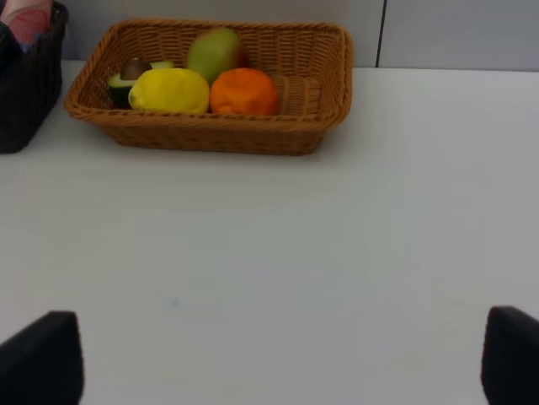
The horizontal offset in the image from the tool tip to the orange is 27 mm left.
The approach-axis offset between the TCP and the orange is 439 mm.
